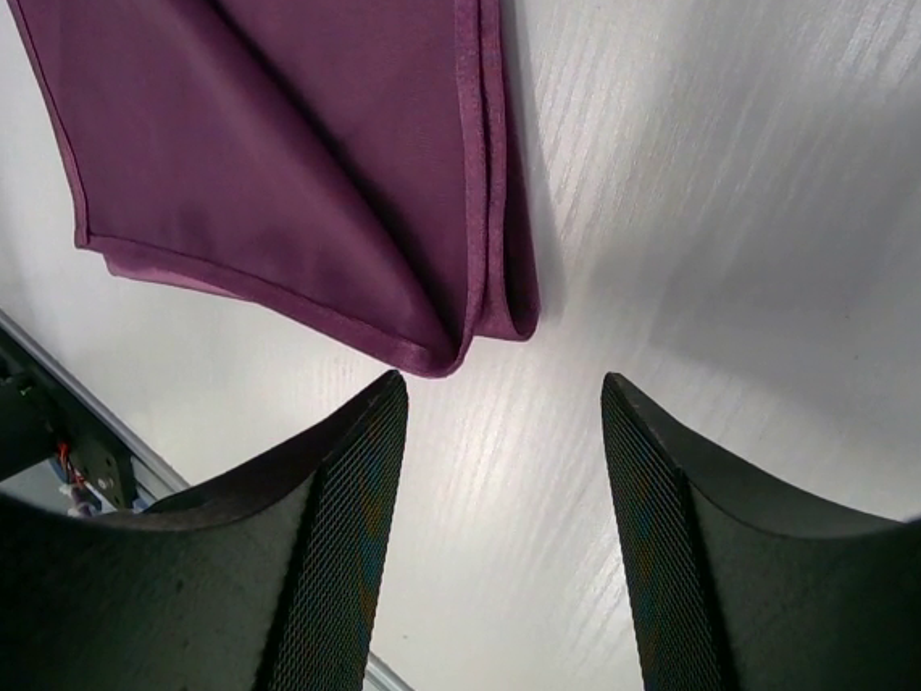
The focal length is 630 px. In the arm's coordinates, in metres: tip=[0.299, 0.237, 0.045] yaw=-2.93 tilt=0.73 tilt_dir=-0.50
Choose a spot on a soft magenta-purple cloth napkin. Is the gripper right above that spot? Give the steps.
Soft magenta-purple cloth napkin: pixel (275, 97)
Spot straight below the gripper: (569, 333)
Error right in the image: about -0.101 m
Error up in the image: about 0.057 m
Image right, in the arm's axes = (cos(yaw), sin(yaw)) = (cos(-2.93), sin(-2.93)) = (-0.978, -0.210)
Image up, in the arm's axes = (-sin(yaw), cos(yaw)) = (0.210, -0.978)
Move = error right * image right + error up * image up = -0.101 * (-0.978, -0.210) + 0.057 * (0.210, -0.978) = (0.111, -0.035) m
New position = tip + move = (0.299, 0.237) + (0.111, -0.035) = (0.410, 0.202) m
Distance to move = sqrt(0.111^2 + (-0.035)^2) = 0.116 m
Lined up (within 0.02 m)? 0.116 >= 0.02, so no
